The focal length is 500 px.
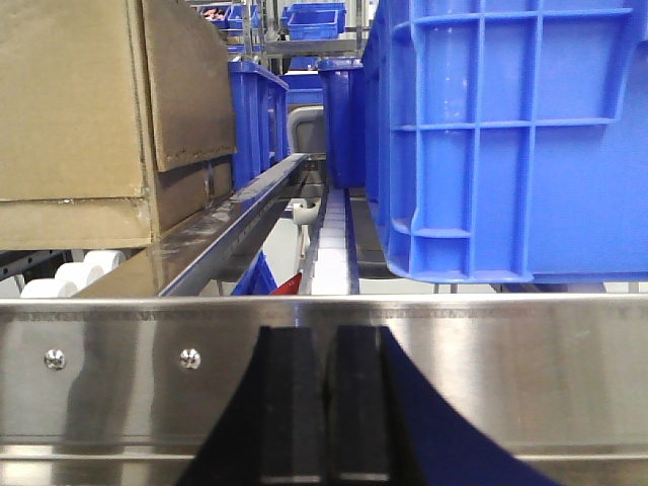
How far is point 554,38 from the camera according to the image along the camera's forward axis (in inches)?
9.77

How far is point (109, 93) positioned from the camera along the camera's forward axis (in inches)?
14.26

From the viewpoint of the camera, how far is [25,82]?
358 millimetres

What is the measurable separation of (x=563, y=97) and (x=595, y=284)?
0.111 meters

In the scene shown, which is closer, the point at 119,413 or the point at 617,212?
the point at 119,413

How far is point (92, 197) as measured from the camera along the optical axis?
38.3cm

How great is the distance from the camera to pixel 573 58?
0.251 meters

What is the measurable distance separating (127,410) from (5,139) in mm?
257

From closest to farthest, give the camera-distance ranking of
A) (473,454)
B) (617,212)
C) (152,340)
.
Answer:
(473,454), (152,340), (617,212)

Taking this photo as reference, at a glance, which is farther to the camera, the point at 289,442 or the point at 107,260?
the point at 107,260

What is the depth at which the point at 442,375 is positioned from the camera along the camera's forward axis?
208mm

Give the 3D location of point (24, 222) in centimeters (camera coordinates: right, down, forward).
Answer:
(-23.1, -0.5, 38.8)

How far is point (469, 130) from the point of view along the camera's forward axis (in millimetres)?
265

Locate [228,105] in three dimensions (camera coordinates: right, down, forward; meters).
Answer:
(-0.122, -0.154, 0.630)

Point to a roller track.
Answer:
(329, 244)

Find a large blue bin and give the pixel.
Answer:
(506, 142)

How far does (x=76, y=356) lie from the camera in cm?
21.4

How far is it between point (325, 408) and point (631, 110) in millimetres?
247

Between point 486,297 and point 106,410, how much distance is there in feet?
0.544
